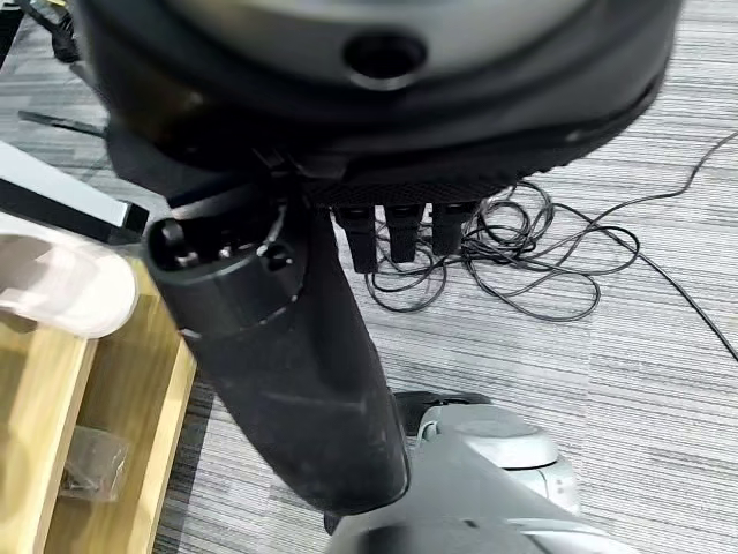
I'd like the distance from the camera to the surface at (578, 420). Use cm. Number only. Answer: 49.5
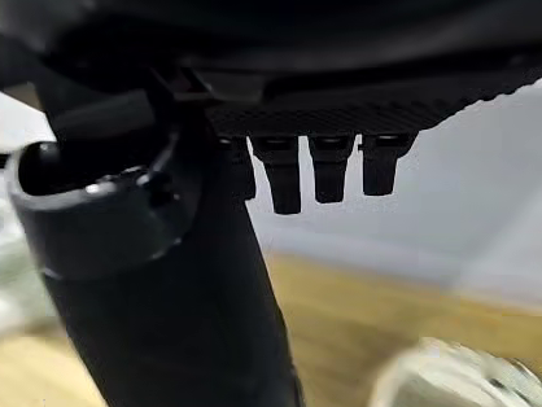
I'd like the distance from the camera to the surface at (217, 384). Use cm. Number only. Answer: 6.3
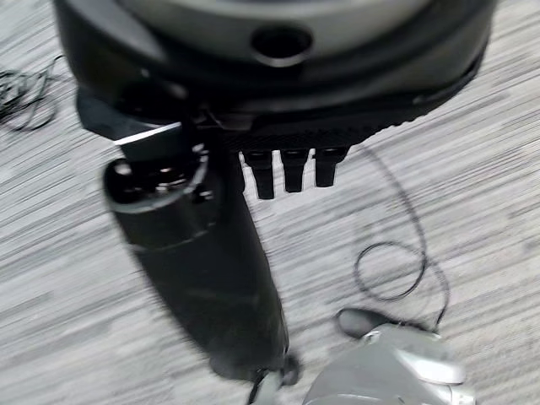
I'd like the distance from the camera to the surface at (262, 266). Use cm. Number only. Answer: 8.4
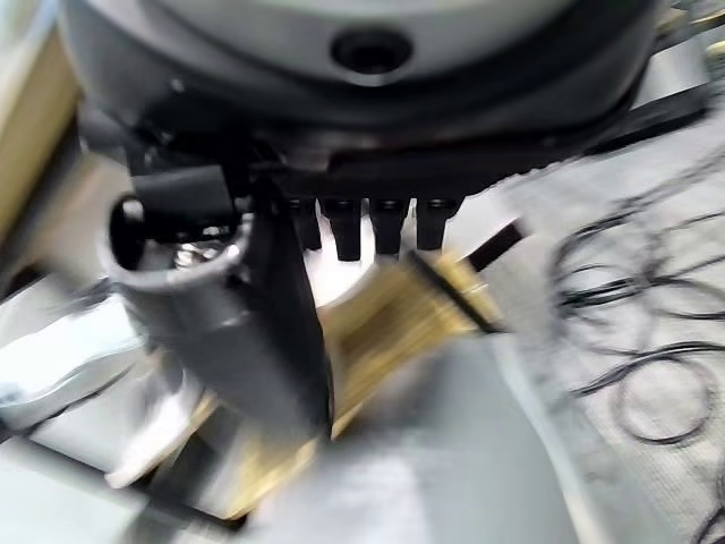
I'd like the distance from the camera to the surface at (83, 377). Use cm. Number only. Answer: 29.7
